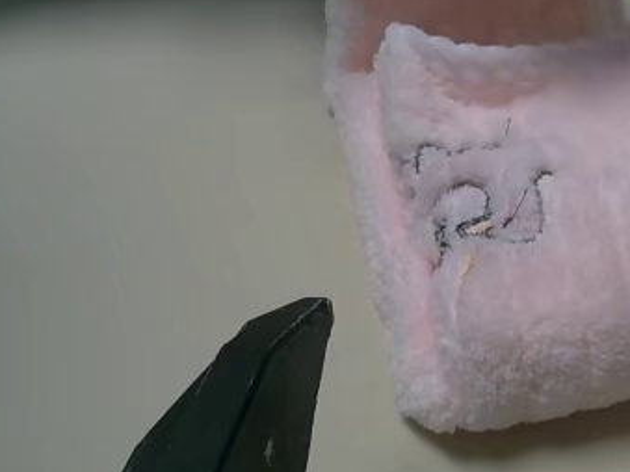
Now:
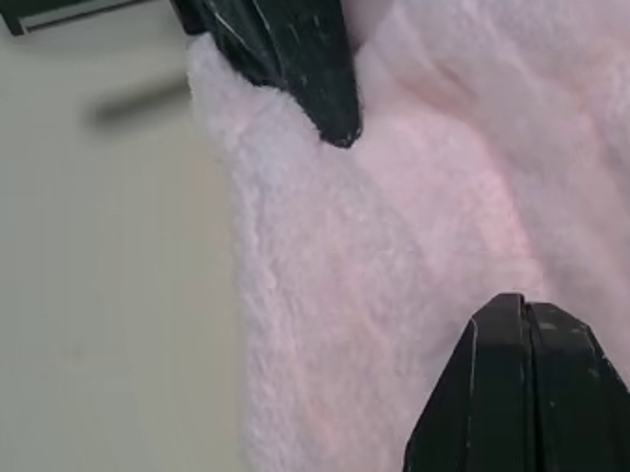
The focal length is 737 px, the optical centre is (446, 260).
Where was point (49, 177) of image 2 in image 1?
[160, 150]
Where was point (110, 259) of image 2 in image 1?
[214, 211]
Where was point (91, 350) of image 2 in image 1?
[201, 273]
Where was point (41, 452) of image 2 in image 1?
[164, 340]
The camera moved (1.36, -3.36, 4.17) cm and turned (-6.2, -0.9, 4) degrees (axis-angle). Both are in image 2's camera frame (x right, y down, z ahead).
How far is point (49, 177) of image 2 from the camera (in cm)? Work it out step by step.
Match in image 1: (160, 150)
Lens distortion: small
Corrected for the turn = (160, 150) rotated by (6.2, 0.9, -4) degrees = (158, 88)
Shift in x = 158 − 49 = 109 px
Pixels from centre = 158 − 446 = -288 px
Depth = (focal length × move right − pixels from centre × move ahead) / shift = (737 × 1.36 − (-288) × 4.17) / 109 = (1002.32 − (-1200.96)) / 109 = 2203.28 / 109 = 20.2 cm
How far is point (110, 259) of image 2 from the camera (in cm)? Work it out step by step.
Match in image 1: (214, 211)
Lens distortion: small
Corrected for the turn = (214, 211) rotated by (6.2, 0.9, -4) degrees = (218, 147)
Shift in y = 147 − 259 = -112 px
Pixels from centre = 147 − 260 = -113 px
Depth = (focal length × move down − pixels from centre × move ahead) / shift = (737 × (-3.36) − (-113) × 4.17) / (-112) = (-2476.32 − (-471.21)) / (-112) = -2005.11 / (-112) = 17.9 cm
